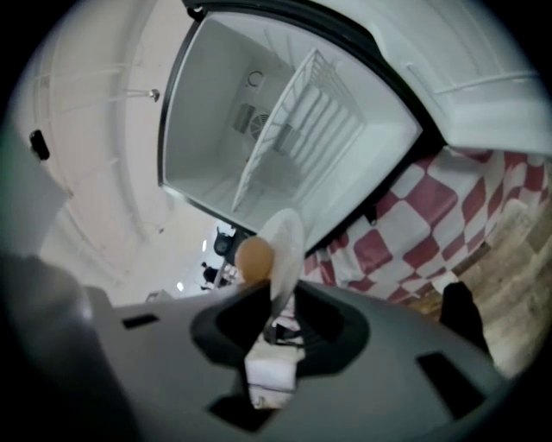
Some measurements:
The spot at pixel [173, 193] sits 283 millimetres from the camera.
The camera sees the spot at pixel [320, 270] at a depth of 314 millimetres.
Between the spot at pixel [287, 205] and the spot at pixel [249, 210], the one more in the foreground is the spot at pixel [249, 210].
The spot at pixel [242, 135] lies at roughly 369 millimetres from the camera.
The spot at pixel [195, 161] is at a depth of 326 millimetres.
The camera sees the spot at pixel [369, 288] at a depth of 249 millimetres.
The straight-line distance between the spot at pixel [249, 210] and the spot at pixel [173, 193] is 209 millimetres.
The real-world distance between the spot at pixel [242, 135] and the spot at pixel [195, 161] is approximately 167 millimetres.
